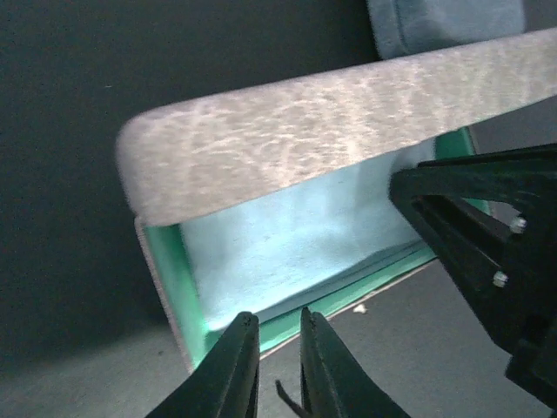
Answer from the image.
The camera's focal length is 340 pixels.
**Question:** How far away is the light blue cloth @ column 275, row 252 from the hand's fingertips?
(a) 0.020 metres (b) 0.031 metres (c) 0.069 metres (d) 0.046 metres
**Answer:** d

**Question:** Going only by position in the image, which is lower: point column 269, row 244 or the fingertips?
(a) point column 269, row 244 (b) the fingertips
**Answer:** b

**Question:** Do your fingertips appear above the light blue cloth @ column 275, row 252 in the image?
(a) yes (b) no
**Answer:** b

